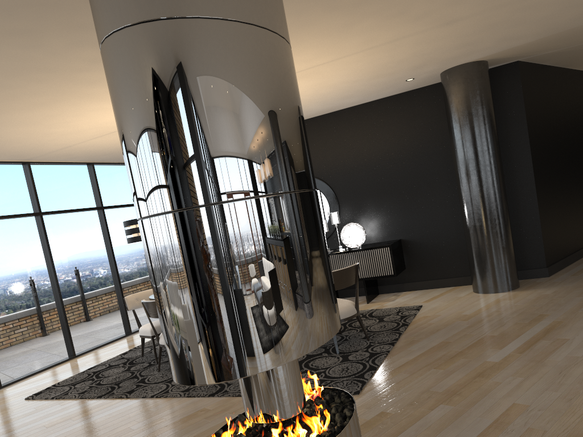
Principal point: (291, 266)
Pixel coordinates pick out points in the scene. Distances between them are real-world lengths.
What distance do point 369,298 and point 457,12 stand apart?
3844mm

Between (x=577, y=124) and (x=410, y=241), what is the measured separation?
3114mm

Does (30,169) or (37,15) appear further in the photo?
(30,169)

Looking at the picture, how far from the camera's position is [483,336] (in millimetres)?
4544

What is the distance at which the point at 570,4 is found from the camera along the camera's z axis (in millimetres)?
4377

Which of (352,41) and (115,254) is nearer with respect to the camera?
(352,41)

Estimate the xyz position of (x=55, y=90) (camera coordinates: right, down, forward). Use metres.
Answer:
(-1.91, -1.43, 4.08)

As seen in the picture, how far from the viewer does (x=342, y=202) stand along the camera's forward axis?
7.43 meters

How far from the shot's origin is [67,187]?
7.27m

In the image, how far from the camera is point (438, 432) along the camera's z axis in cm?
294

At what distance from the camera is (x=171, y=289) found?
5.52 ft

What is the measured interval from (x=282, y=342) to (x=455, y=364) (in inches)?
104

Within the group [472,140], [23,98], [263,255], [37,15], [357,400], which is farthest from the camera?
[472,140]

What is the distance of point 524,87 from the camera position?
6.27 m

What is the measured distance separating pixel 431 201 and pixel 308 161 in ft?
17.2

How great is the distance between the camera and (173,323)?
1.71m

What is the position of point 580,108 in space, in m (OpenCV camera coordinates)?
(4.36, -2.38, 7.59)

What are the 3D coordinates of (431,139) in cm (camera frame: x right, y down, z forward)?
(189, -172, 676)

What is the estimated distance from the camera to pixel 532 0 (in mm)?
4085

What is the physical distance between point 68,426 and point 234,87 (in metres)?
3.63

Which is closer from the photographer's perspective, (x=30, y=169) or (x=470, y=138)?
(x=470, y=138)

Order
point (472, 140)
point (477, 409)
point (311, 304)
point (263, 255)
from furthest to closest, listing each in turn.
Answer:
point (472, 140) → point (477, 409) → point (311, 304) → point (263, 255)

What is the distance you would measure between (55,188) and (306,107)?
145 inches
